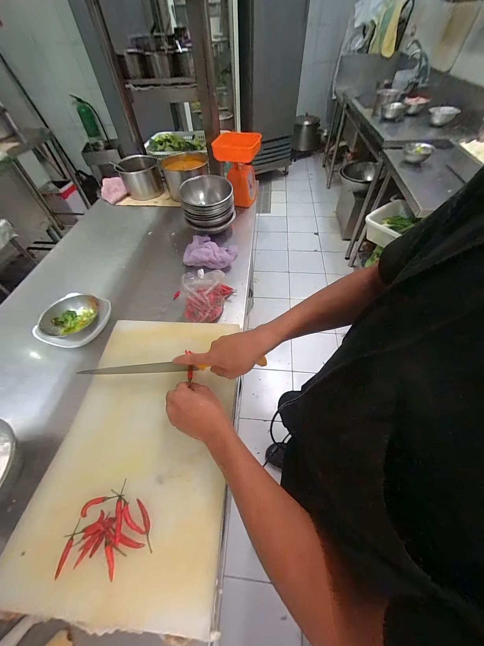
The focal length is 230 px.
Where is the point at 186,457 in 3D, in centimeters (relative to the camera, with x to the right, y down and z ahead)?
(-9.5, 22.9, 39.4)

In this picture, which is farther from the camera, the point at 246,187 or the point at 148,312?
the point at 246,187

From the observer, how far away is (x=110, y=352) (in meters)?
0.518

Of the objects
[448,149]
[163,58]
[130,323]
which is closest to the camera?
[130,323]

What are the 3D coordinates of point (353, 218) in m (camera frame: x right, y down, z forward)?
(0.991, -0.928, 2.039)

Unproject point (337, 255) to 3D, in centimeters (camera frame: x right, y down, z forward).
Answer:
(87.8, -62.4, 212.9)

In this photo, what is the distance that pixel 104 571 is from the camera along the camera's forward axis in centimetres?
30.1

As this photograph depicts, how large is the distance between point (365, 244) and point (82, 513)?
2.102 m

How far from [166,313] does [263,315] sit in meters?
1.167

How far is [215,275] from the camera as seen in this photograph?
56.6cm

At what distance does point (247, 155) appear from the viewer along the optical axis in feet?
2.642

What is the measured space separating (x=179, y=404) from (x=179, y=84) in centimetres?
112.0

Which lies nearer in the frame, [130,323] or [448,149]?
[130,323]

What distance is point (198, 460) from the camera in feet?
1.282

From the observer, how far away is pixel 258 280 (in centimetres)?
189.9

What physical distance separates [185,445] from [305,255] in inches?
81.75

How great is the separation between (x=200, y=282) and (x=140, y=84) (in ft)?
2.863

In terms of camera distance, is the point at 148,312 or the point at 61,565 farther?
the point at 148,312

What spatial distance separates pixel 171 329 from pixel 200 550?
1.243 feet

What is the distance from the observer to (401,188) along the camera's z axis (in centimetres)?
149.0

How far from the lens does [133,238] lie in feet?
2.892

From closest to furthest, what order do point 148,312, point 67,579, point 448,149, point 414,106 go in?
point 67,579
point 148,312
point 448,149
point 414,106

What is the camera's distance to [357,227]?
188.9 centimetres
